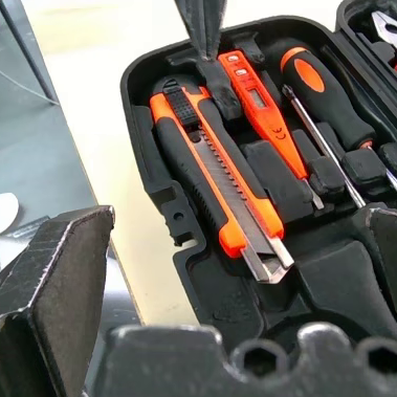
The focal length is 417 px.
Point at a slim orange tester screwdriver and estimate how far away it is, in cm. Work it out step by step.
Position in the image: (266, 117)
Endpoints: (260, 136), (286, 123)
Size in the image = √((286 - 260)² + (136 - 123)²) = 29 px
Actual size ≈ 1.6 cm
Distance from the camera = focal length × actual size / size in the image = 417 × 1.6 / 29 = 23.0 cm
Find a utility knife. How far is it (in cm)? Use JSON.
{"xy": [221, 177], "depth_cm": 21.5}
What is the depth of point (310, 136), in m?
0.24
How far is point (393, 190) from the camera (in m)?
0.21
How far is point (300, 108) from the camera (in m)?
0.24
